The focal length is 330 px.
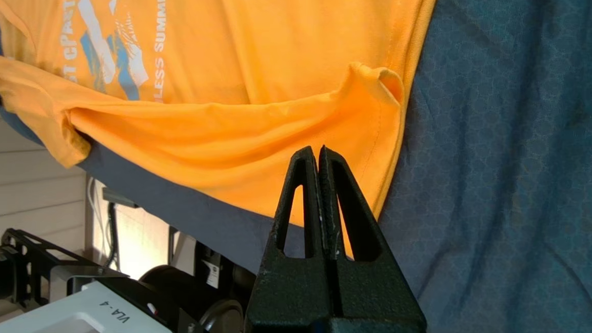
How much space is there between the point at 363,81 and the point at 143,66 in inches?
9.24

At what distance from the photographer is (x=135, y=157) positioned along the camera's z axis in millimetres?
322

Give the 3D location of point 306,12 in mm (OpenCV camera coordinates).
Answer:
(7, -103, 222)

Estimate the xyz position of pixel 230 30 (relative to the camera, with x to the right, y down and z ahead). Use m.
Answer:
(-0.049, -0.104, 0.251)

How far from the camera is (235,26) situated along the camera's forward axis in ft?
0.811

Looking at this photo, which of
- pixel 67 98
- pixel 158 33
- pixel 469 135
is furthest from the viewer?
pixel 67 98

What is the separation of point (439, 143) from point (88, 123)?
34.6 cm

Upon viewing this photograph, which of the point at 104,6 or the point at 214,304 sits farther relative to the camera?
the point at 214,304

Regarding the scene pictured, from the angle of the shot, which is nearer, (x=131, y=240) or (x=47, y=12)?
(x=47, y=12)

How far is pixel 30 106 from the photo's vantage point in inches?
16.35

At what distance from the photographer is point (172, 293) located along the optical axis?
1.767ft

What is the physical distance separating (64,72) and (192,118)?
237mm

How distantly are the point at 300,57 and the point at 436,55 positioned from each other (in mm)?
88

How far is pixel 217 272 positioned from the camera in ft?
2.703

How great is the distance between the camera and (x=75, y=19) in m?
0.361

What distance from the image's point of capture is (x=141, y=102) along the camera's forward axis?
0.976ft

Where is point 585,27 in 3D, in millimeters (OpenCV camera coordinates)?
(128, -61, 149)

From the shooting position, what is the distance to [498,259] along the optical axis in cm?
18.2

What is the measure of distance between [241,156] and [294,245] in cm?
8.2

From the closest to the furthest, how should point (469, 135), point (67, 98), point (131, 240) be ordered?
point (469, 135) < point (67, 98) < point (131, 240)

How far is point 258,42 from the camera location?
0.244 metres

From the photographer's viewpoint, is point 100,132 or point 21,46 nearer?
point 100,132

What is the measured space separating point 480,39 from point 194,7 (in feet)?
0.708
